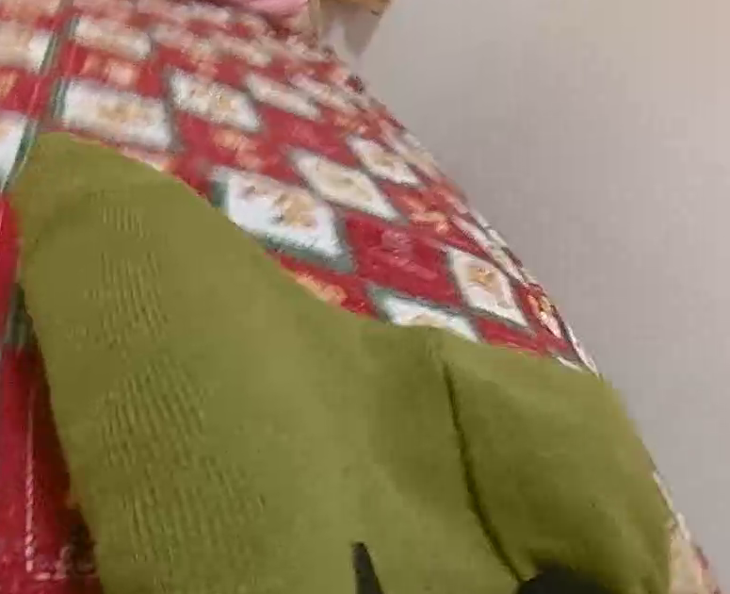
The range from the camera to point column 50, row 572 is 0.12 meters.
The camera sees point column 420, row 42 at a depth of 1.75 meters.
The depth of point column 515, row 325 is 0.46 meters.
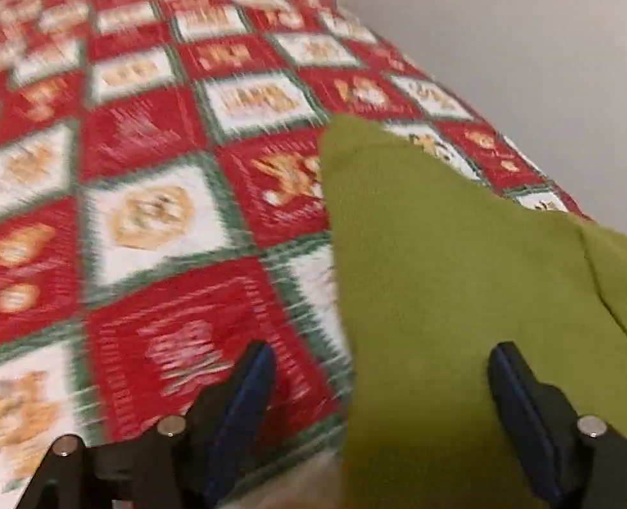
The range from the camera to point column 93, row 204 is 0.21 meters.
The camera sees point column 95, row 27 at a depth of 0.38 meters.
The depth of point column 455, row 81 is 1.26 meters.
